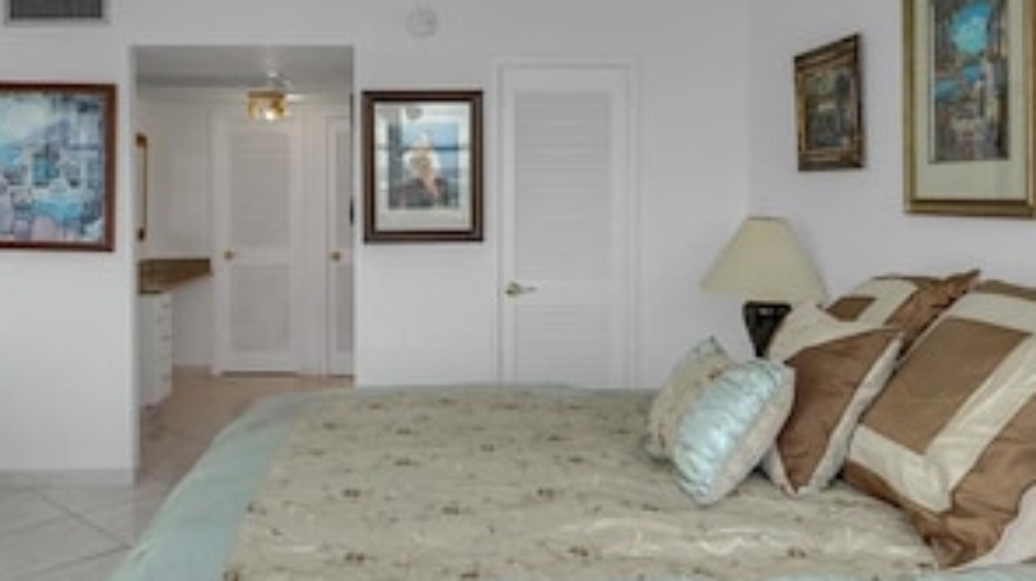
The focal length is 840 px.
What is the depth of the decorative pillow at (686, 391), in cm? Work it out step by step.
Opposite edges: (720, 341), (645, 449)
Real span ~ 33.5 cm
Span in pixels = sqrt((720 - 645)**2 + (449 - 341)**2) = 131 px
Depth = focal length * real span / span in pixels = 840 * 33.5 / 131 = 214.8 cm
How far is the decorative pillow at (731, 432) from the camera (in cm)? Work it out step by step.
Opposite edges: (783, 364), (683, 492)
Real span ~ 36.0 cm
Span in pixels = sqrt((783 - 683)**2 + (492 - 364)**2) = 162 px
Depth = focal length * real span / span in pixels = 840 * 36.0 / 162 = 186.7 cm
